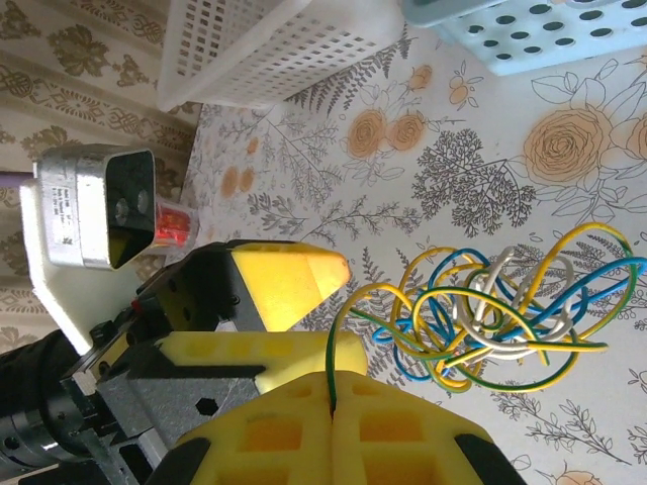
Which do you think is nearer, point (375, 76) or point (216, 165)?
point (375, 76)

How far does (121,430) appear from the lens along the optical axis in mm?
125

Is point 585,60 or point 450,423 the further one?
point 585,60

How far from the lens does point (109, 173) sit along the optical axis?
137 mm

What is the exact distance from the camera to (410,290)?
247 mm

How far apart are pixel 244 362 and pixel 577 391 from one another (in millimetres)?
156

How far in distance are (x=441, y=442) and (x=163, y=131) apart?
2.151 feet

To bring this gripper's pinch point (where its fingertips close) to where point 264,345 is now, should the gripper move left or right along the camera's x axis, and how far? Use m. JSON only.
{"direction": "left", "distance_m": 0.020}

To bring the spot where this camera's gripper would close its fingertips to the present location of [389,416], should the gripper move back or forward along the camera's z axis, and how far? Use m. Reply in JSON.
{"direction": "back", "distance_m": 0.022}

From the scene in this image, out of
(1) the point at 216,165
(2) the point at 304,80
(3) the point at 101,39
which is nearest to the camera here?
(2) the point at 304,80

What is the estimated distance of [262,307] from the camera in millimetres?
210

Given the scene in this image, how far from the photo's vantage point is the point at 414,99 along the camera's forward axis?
0.916 feet

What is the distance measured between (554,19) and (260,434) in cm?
19.8

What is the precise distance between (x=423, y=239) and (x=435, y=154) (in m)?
0.057

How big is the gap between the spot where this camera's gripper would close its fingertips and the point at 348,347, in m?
0.031

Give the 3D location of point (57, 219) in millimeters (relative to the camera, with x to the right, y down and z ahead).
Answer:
(-92, -8, 134)

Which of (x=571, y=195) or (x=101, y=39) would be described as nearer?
(x=571, y=195)

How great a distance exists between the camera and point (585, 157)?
19.2 cm

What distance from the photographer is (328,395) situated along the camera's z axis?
78 millimetres

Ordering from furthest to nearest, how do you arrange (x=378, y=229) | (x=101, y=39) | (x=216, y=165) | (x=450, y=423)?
(x=101, y=39), (x=216, y=165), (x=378, y=229), (x=450, y=423)

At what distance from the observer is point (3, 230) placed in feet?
1.682

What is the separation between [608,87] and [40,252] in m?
0.256

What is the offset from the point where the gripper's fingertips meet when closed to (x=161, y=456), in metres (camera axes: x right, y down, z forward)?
(-0.051, 0.029, 0.024)

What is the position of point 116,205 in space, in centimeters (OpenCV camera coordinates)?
(-7.6, -1.3, 14.3)

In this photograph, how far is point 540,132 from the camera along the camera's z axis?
0.210 metres

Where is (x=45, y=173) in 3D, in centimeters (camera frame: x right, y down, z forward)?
(-9.3, -2.3, 13.0)

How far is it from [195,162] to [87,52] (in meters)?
0.209
